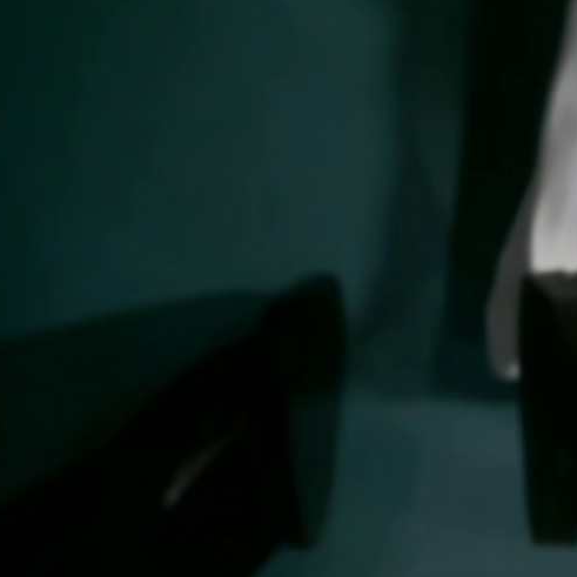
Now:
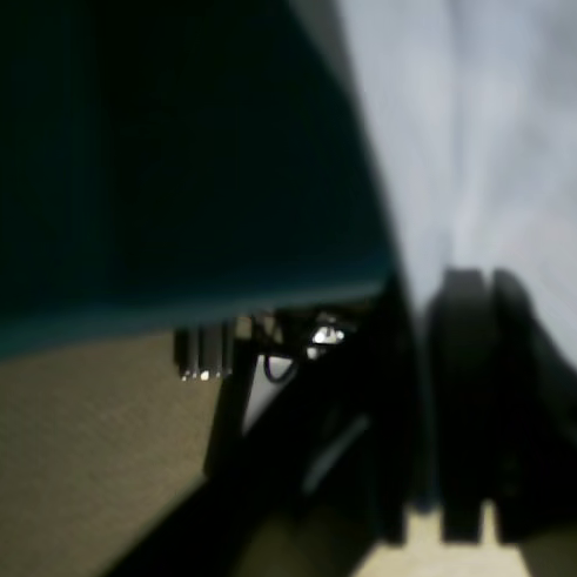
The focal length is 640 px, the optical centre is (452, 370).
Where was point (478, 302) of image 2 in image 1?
on the gripper
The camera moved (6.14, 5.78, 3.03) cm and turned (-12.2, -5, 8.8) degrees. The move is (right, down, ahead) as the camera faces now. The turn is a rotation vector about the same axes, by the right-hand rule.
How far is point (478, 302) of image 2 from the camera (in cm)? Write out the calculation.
Same point in image 1: it moves with the camera, so can't triangulate
Depth by eye ≈ 10.4 cm
